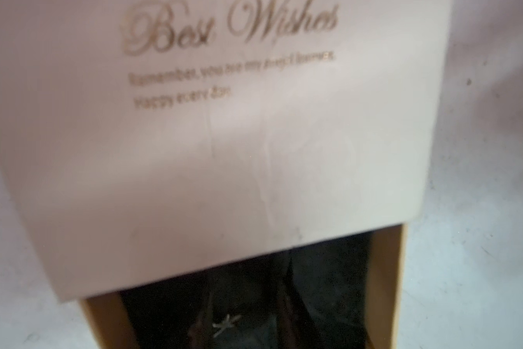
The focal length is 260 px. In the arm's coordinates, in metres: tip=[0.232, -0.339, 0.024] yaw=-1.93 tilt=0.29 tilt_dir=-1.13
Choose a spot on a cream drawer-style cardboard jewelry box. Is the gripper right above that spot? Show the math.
Cream drawer-style cardboard jewelry box: pixel (201, 68)
Going straight down, the gripper lands at: (236, 279)
Error right in the picture ~ -0.013 m
Error up in the picture ~ 0.074 m
Picture right, in the arm's axes = (cos(yaw), sin(yaw)) = (cos(-1.93), sin(-1.93)) = (-0.352, -0.936)
Picture up, in the arm's axes = (-sin(yaw), cos(yaw)) = (0.936, -0.352)
Move = error right * picture right + error up * picture up = -0.013 * (-0.352, -0.936) + 0.074 * (0.936, -0.352) = (0.074, -0.014) m
Target = tip + move = (0.232, -0.339) + (0.074, -0.014) = (0.306, -0.353) m
Distance to move = sqrt(0.074**2 + (-0.014)**2) = 0.075 m
Lined up (within 0.02 m)? 0.075 >= 0.02, so no
